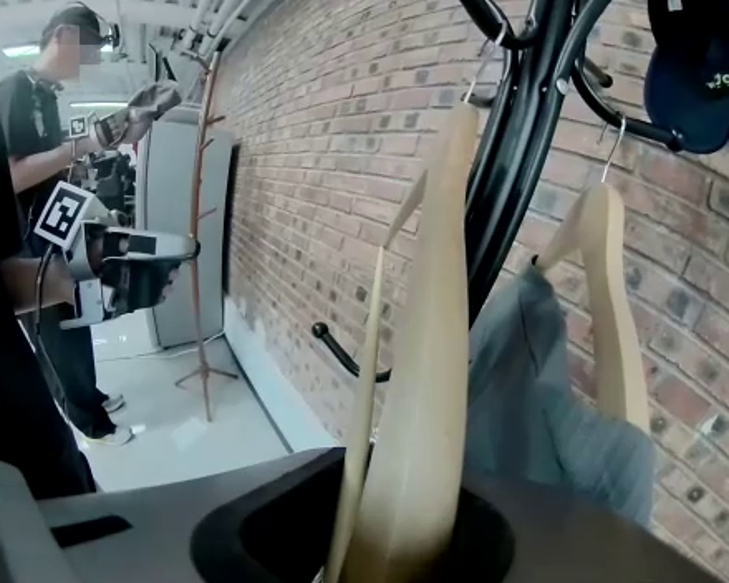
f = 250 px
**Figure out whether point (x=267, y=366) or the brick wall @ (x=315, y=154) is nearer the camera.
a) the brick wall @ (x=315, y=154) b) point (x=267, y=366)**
a)

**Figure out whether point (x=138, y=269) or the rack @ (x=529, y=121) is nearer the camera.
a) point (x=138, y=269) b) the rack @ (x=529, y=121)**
b)

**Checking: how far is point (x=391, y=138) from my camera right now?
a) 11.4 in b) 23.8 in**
b)

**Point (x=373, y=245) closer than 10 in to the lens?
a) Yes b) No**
b)

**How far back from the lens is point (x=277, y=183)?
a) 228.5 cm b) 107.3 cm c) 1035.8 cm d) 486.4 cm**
b)

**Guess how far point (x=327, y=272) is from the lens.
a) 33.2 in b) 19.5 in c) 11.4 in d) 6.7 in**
a)

